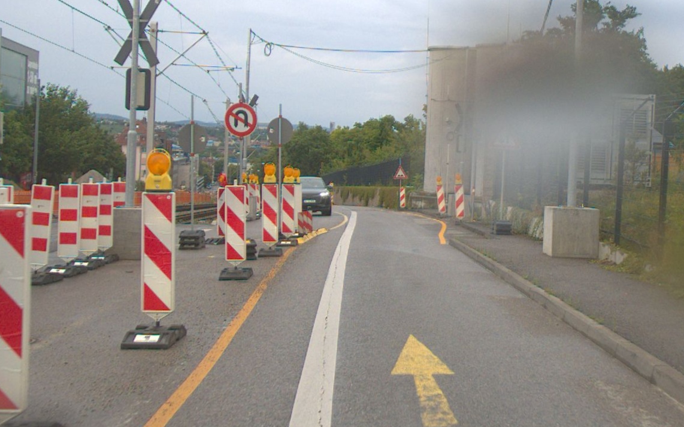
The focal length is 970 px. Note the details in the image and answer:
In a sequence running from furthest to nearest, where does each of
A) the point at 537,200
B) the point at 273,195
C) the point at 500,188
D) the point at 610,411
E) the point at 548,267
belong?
the point at 500,188
the point at 537,200
the point at 273,195
the point at 548,267
the point at 610,411

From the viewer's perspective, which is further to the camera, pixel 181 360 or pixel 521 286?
pixel 521 286

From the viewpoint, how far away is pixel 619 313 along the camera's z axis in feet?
32.9

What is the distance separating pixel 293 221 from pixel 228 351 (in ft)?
42.0

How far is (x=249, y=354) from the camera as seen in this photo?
833 cm

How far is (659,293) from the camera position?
1188 cm

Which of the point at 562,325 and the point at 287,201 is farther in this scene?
the point at 287,201

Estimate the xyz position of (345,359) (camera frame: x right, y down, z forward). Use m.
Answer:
(0.03, 1.15, 8.12)

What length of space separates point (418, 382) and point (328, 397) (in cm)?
81

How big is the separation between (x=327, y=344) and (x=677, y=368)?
3180mm

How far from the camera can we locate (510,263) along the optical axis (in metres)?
15.9

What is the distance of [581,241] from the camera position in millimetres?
16967

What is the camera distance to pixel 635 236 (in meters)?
17.8

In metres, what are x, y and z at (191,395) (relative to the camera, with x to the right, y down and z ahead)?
(-1.02, 1.18, 6.82)

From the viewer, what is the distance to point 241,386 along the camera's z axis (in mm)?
7150

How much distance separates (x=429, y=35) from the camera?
185 feet

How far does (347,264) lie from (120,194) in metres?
4.57

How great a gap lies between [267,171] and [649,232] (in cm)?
691

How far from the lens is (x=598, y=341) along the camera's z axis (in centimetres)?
876

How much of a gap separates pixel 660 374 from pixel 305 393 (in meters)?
2.58

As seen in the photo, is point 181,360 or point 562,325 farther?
point 562,325

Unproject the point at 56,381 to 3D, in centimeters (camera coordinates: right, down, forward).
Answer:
(-148, 84, 528)

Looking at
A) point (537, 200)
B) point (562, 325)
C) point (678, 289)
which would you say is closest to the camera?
point (562, 325)
